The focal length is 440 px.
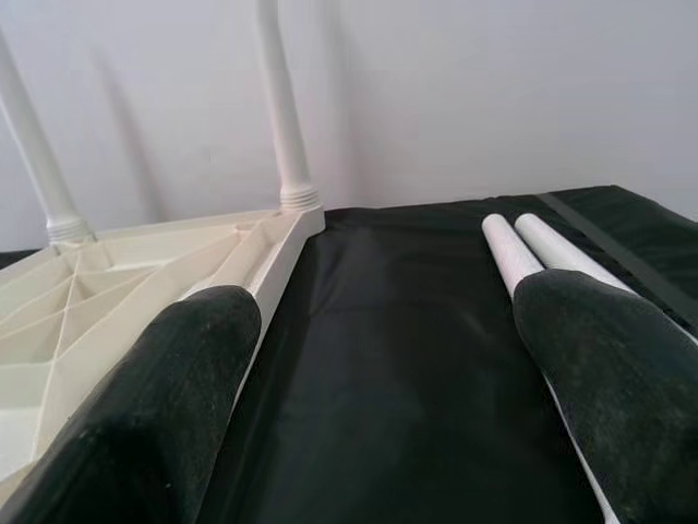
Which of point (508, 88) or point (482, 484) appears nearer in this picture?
point (482, 484)

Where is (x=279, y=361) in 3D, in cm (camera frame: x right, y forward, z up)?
(-4.8, 30.5, -7.6)

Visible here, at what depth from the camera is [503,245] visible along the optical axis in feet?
1.15

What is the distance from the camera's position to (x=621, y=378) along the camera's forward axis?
66mm

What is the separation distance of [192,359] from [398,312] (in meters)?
0.28

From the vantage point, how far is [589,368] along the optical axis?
0.07 meters

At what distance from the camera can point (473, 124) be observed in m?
0.56

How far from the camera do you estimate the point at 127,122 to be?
63.7cm

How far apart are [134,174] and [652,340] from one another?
71.6cm

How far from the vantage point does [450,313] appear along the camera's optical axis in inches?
12.94

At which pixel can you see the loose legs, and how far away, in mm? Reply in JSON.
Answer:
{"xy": [524, 251], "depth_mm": 332}

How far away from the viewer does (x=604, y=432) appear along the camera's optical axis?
70 mm

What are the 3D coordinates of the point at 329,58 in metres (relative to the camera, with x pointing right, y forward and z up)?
(-0.024, 0.558, 0.248)

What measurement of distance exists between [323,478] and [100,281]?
39.3cm

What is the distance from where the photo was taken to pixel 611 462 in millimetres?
69

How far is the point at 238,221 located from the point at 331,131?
0.18 m

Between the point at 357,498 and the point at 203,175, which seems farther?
the point at 203,175

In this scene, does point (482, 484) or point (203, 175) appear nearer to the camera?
point (482, 484)
